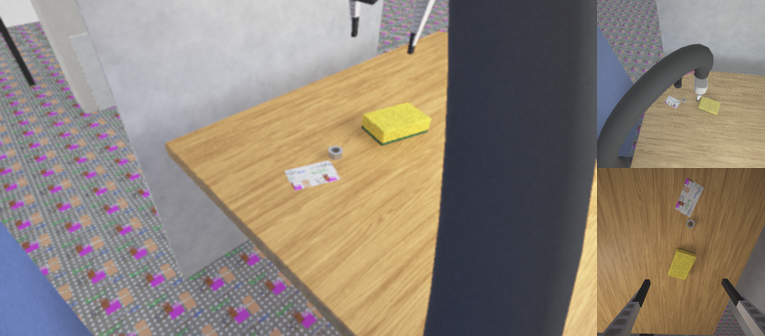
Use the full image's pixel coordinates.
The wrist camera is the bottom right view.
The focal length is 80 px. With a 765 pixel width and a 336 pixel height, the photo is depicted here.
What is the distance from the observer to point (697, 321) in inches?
20.24

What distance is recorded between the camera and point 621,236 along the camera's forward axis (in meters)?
0.28

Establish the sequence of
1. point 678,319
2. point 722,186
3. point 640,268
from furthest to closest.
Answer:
point 678,319 > point 640,268 > point 722,186

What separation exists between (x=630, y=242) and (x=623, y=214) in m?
0.09

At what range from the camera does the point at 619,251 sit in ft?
1.00

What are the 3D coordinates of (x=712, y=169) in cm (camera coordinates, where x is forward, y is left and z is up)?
(21.6, -8.3, 22.1)

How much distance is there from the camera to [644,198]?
0.24 m

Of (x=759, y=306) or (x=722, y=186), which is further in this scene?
(x=759, y=306)

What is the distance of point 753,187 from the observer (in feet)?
0.77

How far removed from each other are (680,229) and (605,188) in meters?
0.24

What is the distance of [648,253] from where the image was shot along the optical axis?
1.023 ft

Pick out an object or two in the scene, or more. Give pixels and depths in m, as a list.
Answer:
- card (688, 197): 0.240 m
- nut (692, 225): 0.264 m
- sponge (682, 263): 0.296 m

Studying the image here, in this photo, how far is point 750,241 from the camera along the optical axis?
303mm

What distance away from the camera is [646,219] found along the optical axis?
0.859 feet

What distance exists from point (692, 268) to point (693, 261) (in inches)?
2.42

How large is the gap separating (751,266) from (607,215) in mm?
856

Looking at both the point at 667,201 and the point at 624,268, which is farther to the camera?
the point at 624,268

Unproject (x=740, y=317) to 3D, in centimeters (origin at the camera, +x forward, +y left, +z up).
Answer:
(66.8, -48.6, -54.2)
